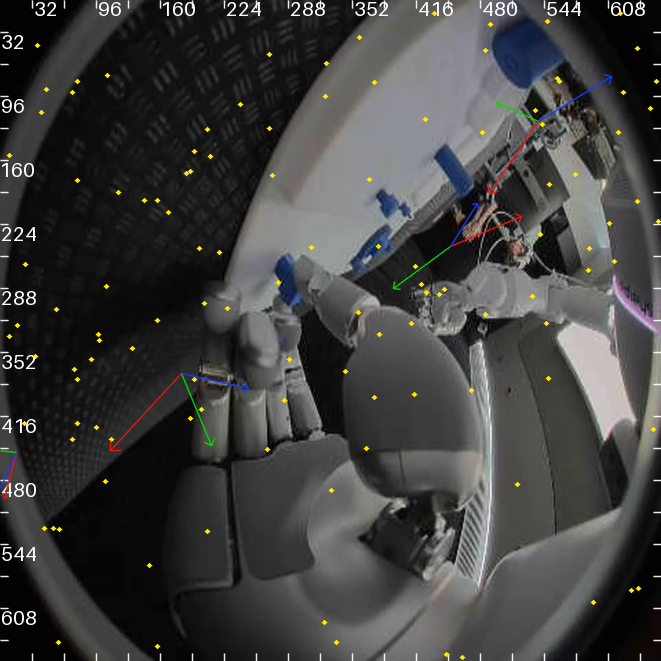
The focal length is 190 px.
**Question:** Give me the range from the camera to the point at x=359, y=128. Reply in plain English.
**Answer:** 51 mm, roughly.

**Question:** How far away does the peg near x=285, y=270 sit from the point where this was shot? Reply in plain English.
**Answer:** It's 120 mm away.

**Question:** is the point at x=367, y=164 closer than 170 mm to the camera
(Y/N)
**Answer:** Y

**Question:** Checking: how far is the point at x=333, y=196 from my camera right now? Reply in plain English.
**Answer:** It's 82 mm away.

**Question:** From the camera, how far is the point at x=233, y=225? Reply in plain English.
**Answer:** The depth is 79 mm.

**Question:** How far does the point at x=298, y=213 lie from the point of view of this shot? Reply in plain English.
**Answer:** It's about 96 mm away.

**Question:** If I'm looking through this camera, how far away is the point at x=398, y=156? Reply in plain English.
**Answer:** I'd estimate 83 mm.

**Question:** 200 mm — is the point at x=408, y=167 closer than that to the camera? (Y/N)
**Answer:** Y

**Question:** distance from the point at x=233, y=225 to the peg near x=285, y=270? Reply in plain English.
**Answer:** Around 46 mm.

